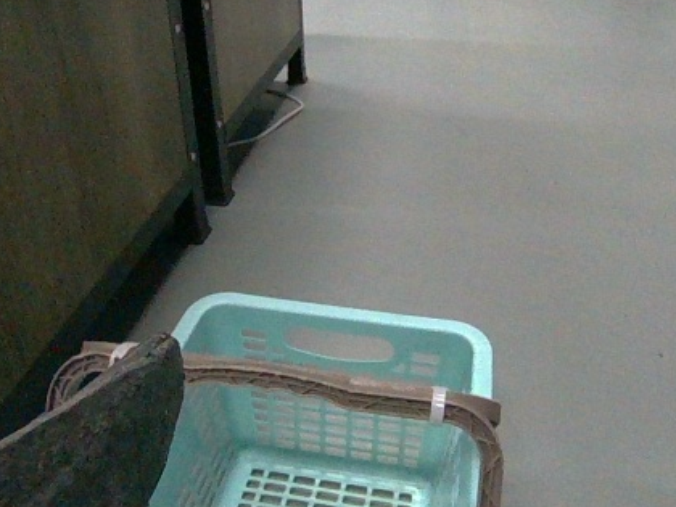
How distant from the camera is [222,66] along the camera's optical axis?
1045 mm

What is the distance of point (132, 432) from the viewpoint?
0.09 m

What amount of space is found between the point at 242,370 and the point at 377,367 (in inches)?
8.49

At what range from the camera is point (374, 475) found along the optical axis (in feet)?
2.12

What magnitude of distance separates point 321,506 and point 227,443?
0.362 ft

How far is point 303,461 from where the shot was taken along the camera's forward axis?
25.94 inches

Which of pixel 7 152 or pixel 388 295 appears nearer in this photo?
pixel 7 152

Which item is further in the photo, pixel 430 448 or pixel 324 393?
pixel 430 448

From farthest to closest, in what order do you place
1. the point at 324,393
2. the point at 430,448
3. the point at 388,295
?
1. the point at 388,295
2. the point at 430,448
3. the point at 324,393

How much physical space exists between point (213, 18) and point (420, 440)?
71.5 centimetres

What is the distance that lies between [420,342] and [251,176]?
2.121ft

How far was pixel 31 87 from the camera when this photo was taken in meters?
0.58

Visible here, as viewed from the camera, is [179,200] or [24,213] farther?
[179,200]

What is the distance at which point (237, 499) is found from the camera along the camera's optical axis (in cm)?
63.1

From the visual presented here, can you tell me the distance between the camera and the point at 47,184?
2.004 feet

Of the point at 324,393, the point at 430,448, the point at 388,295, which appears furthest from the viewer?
the point at 388,295

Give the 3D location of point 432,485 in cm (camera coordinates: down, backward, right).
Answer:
(22.5, -63.4, 9.2)

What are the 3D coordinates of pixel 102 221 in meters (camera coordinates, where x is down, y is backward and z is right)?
(-0.036, -0.718, -0.257)

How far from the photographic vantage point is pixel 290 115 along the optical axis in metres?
1.42

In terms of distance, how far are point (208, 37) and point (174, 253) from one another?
0.32 m

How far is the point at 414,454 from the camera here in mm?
634

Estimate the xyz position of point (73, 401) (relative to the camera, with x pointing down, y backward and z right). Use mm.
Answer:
(17, -77, -31)

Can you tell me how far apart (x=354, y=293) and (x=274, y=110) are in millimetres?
689
